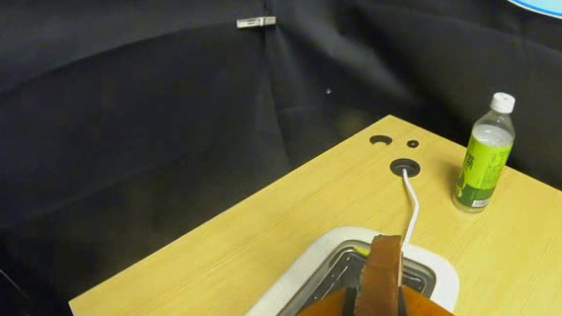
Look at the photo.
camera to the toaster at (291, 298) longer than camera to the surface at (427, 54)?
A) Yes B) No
B) No
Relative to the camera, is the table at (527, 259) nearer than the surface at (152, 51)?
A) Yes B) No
A) Yes
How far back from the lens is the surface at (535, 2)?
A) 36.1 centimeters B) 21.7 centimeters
A) 36.1 centimeters
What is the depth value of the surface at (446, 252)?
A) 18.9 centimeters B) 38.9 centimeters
B) 38.9 centimeters
